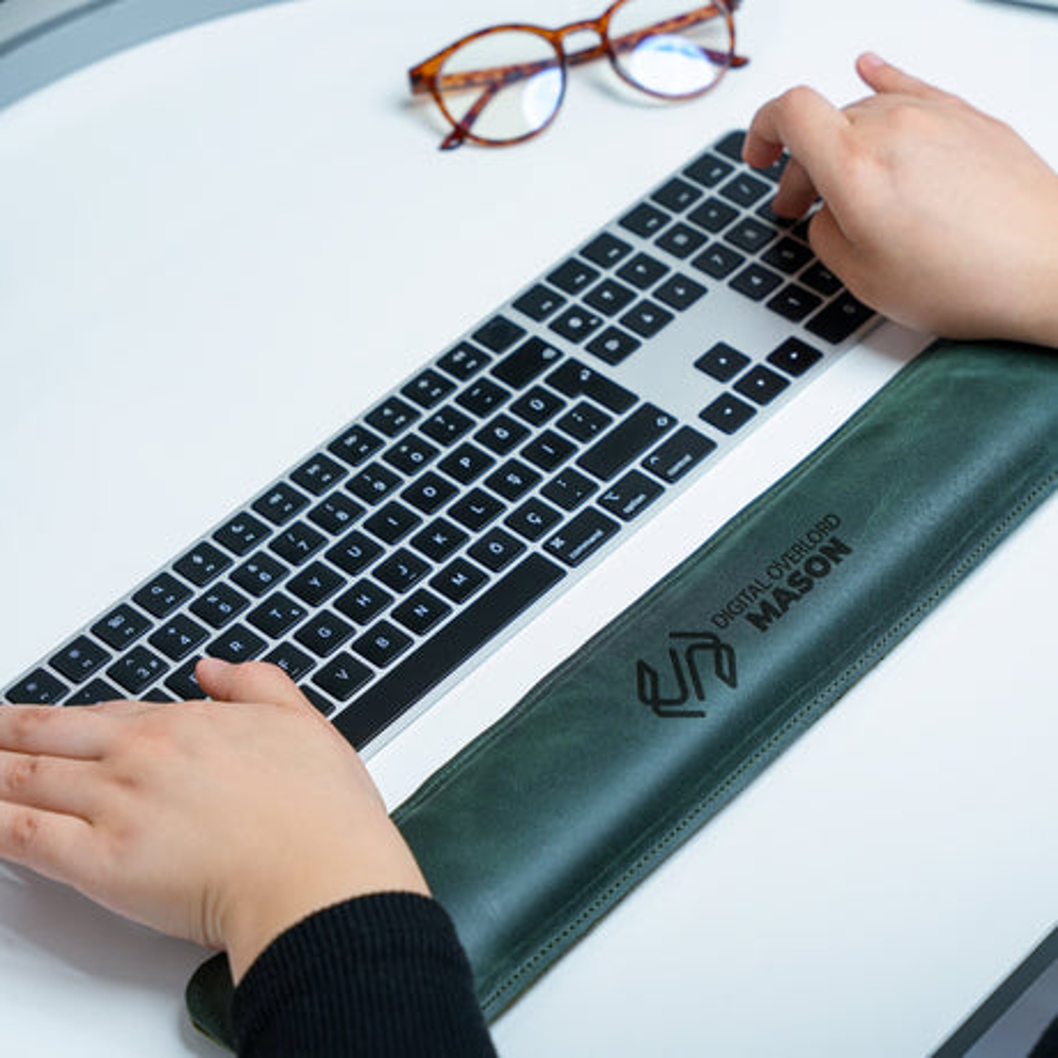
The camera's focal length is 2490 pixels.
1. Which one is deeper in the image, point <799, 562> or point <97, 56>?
Point <97, 56> is the more distant one.
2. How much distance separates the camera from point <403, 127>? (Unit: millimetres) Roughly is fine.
I'd estimate 986 mm.
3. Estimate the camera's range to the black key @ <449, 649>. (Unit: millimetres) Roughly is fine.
Roughly 800 mm.
